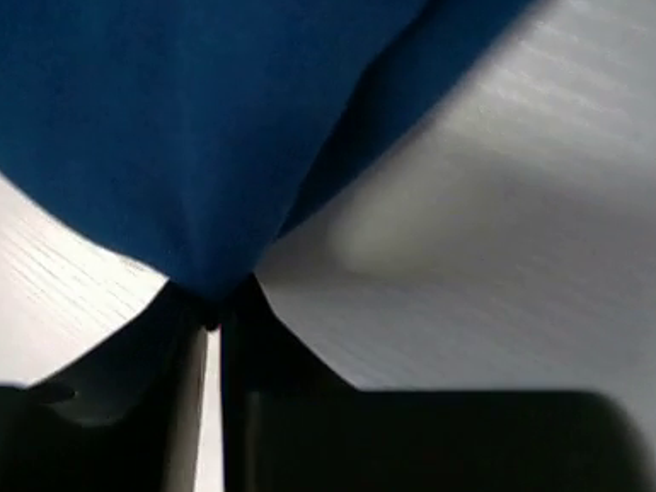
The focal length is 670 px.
**Question:** Where along the depth axis is the spot at pixel [292, 337], counting from the camera (cm)?
**Answer:** 9.7 centimeters

**Question:** between the spot at pixel [178, 305] and the spot at pixel [341, 307] which is further from camera
**Answer:** The spot at pixel [341, 307]

**Question:** what's the real distance the spot at pixel [292, 337] to the spot at pixel [164, 183]
(in cm)
**Answer:** 4.3 centimeters

